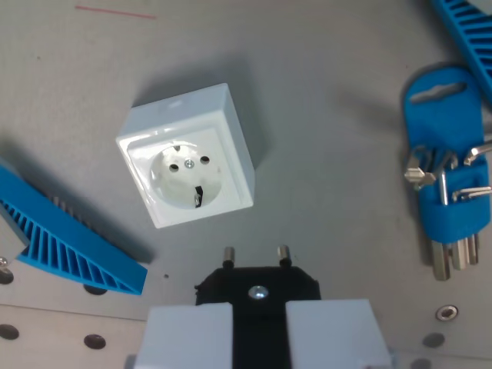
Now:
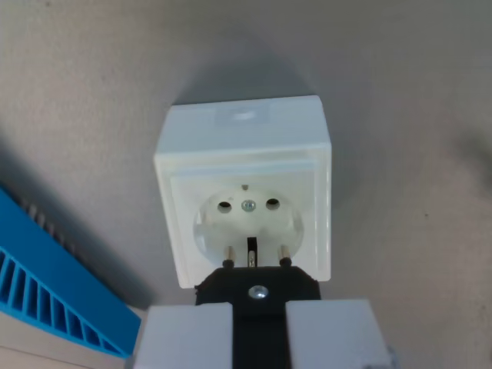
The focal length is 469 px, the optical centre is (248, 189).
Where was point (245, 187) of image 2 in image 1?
[177, 148]
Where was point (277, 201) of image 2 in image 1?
[207, 158]
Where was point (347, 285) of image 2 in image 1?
[289, 218]
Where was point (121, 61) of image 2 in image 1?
[92, 84]
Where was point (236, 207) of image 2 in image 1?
[181, 166]
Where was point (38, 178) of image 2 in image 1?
[54, 175]
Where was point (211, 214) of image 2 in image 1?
[165, 174]
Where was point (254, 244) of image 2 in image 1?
[200, 190]
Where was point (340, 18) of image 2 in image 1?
[226, 28]
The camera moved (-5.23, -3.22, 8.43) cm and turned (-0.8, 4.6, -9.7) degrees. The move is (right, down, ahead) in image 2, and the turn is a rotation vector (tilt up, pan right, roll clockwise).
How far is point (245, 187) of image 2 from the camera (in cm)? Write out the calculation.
Match in image 1: (177, 148)
Lens distortion: small
Corrected for the turn = (177, 148) rotated by (0.8, -4.6, 9.7) degrees = (147, 126)
Parallax in x = 147 − 245 = -98 px
Pixels from centre = 147 − 248 = -101 px
Depth = (focal length × move right − pixels from centre × move ahead) / parallax = (469 × (-5.23) − (-101) × 8.43) / (-98) = (-2452.87 − (-851.43)) / (-98) = -1601.44 / (-98) = 16.3 cm
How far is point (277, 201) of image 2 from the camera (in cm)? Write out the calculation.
Match in image 1: (207, 158)
Lens distortion: small
Corrected for the turn = (207, 158) rotated by (0.8, -4.6, 9.7) degrees = (175, 141)
Parallax in x = 175 − 277 = -102 px
Pixels from centre = 175 − 248 = -73 px
Depth = (focal length × move right − pixels from centre × move ahead) / parallax = (469 × (-5.23) − (-73) × 8.43) / (-102) = (-2452.87 − (-615.39)) / (-102) = -1837.48 / (-102) = 18.0 cm
